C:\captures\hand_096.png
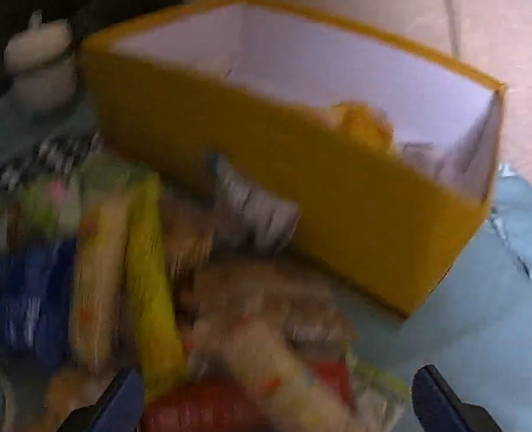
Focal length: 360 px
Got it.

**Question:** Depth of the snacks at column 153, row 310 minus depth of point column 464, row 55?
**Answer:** -6.0 in

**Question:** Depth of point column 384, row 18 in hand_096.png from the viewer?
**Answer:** 14.1 in

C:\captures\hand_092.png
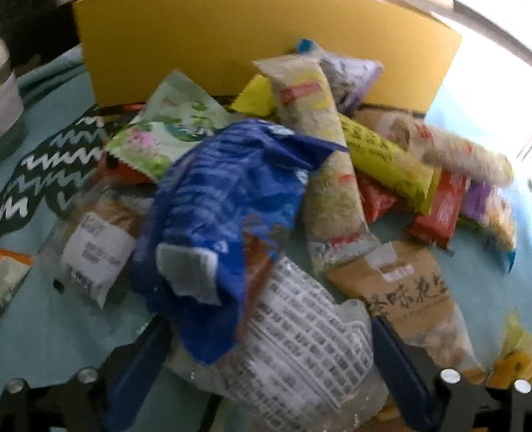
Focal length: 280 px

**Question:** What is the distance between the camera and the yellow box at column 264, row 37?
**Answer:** 7.2 in

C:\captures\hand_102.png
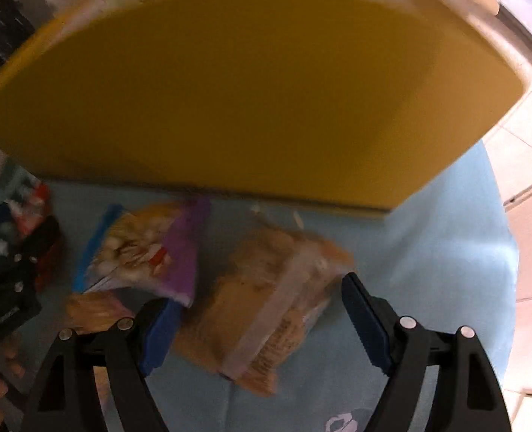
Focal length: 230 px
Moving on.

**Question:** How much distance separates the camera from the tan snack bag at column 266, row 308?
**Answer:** 3.5 in

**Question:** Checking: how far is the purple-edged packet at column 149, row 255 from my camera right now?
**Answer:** 3.9 in

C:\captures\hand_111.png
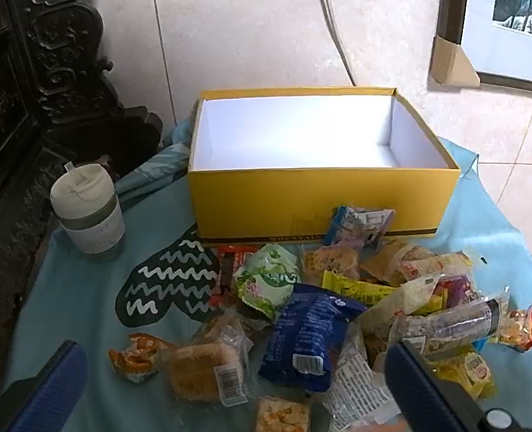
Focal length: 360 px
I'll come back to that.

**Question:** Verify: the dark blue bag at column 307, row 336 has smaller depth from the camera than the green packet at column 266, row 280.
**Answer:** yep

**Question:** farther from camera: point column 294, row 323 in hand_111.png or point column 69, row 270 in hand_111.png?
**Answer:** point column 69, row 270 in hand_111.png

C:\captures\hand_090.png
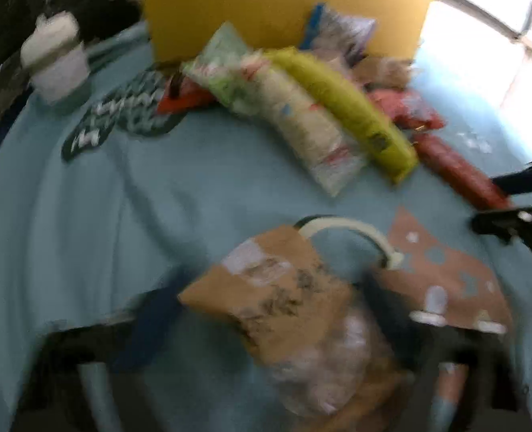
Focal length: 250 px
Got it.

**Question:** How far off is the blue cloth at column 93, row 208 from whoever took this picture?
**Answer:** 5.6 in

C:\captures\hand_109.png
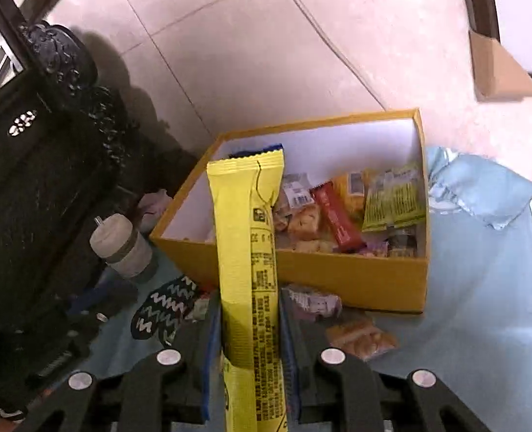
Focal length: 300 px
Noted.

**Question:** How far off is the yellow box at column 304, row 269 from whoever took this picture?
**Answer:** 11.0 in

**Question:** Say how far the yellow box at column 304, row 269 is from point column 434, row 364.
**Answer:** 6.8 in

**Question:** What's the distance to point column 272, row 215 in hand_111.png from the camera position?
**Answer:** 16.9 in

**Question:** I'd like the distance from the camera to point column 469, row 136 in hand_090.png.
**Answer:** 7.1 in

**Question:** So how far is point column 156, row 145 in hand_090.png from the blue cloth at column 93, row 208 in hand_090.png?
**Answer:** 2.7 in

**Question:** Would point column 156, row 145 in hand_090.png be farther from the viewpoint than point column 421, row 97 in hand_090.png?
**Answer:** nope

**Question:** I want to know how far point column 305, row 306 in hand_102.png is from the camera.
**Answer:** 3.8 in

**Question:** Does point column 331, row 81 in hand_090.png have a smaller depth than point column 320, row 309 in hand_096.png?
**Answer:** yep

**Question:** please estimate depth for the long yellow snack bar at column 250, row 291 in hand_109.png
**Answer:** 4.3 in

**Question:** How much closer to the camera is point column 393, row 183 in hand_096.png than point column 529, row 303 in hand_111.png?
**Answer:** 8.6 in

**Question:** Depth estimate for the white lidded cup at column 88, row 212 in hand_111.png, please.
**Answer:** 15.1 in

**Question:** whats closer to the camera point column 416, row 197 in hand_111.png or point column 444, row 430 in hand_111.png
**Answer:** point column 444, row 430 in hand_111.png

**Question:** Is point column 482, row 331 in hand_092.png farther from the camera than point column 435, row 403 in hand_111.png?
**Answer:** yep

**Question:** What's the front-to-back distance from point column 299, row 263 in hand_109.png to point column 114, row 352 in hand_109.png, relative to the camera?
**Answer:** 5.3 in

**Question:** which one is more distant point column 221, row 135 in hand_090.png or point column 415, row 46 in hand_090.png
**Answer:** point column 415, row 46 in hand_090.png

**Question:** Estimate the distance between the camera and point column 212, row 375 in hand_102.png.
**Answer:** 4.2 in

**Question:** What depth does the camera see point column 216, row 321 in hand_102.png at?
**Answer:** 3.5 in

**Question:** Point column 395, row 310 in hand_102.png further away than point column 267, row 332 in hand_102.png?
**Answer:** yep

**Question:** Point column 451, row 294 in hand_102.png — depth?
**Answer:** 4.4 in

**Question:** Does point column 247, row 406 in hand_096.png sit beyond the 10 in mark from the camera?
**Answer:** nope

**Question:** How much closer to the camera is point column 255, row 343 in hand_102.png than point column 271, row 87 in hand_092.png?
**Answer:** 2.1 in

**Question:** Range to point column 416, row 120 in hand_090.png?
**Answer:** 6.7 in

